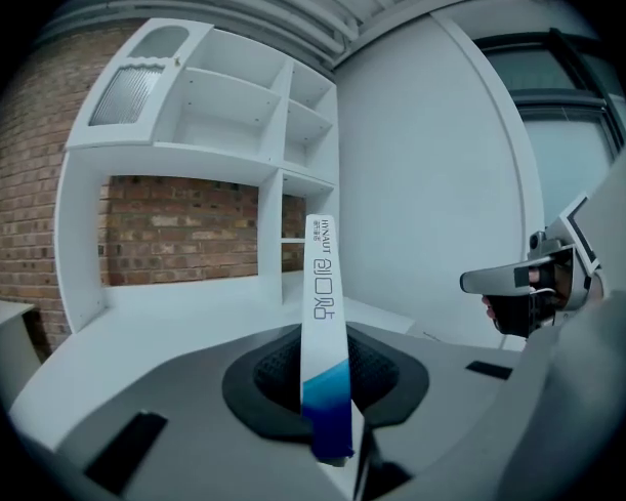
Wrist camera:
Prompt: Compute the norm of the vector from the spot at [321, 168] to the spot at [393, 198]. Answer in inches. Digits only.
Response: 17.1

Prompt: What depth does the camera see the box located at [325, 319] at? Answer in inches. Digits only.
Response: 3.5

Prompt: please estimate depth for the spot at [412, 137]
Answer in inches. Digits only.
Response: 25.6

Prompt: Say which is nearer to the lens: the spot at [268, 256] or the spot at [297, 212].
Response: spot at [268, 256]

